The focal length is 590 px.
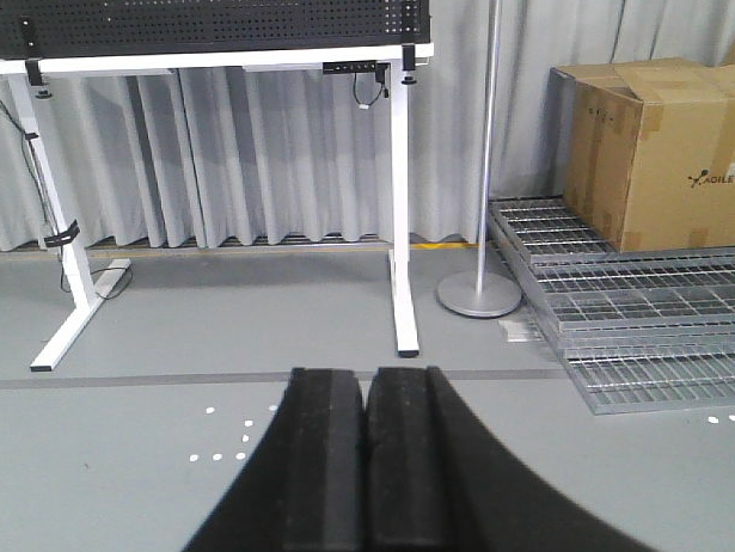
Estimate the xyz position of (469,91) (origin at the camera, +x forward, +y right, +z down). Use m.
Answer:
(2.101, 0.361, -0.659)

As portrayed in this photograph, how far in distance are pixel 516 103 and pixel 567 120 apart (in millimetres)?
221

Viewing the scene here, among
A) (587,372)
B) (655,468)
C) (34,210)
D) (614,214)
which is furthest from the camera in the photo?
(34,210)

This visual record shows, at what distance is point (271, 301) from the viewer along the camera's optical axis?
2019 mm

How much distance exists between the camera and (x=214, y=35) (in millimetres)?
1366

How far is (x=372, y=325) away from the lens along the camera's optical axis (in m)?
1.865

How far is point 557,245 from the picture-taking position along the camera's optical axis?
1904 mm

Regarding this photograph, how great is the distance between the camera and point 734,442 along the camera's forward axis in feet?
4.492

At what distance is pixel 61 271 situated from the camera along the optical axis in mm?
2249

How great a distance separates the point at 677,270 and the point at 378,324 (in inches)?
36.38

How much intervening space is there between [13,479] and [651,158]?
5.884 ft

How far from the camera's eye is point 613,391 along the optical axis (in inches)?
60.20

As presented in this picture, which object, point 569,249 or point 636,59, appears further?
point 636,59

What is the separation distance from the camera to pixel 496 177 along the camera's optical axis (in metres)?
2.425

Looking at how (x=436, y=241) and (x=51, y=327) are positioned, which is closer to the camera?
(x=51, y=327)

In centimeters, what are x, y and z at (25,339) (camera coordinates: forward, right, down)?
(186.1, -105.9, 19.8)

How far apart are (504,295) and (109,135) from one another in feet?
5.067

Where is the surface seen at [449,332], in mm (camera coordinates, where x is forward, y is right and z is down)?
(1815, 250, 173)

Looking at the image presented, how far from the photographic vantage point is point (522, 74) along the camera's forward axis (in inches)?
86.59

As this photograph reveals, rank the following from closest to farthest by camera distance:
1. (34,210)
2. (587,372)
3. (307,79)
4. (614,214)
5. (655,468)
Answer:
(655,468) < (587,372) < (614,214) < (307,79) < (34,210)

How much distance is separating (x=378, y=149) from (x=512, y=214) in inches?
21.70

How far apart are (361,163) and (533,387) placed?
3.604 feet

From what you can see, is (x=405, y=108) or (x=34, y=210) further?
(x=34, y=210)
